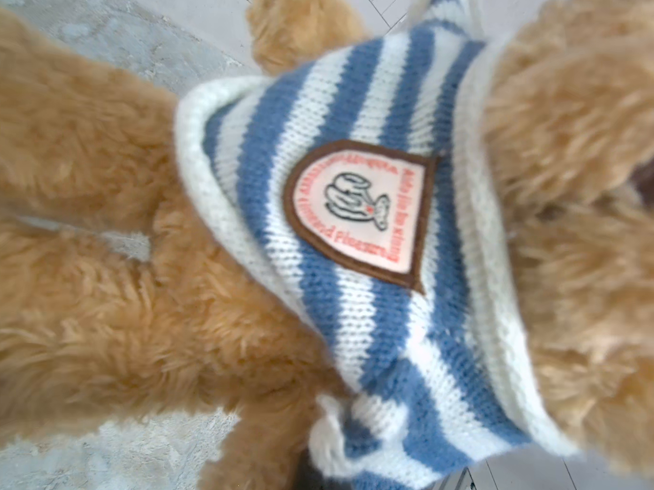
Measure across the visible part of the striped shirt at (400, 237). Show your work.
Physical span ≈ 10.9 cm
Edge pixels: (318, 60), (500, 453)
Span in the image = √((500 - 318)² + (453 - 60)²) = 433 px
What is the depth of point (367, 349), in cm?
7.2
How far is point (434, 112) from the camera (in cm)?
7.6
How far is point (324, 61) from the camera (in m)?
0.088
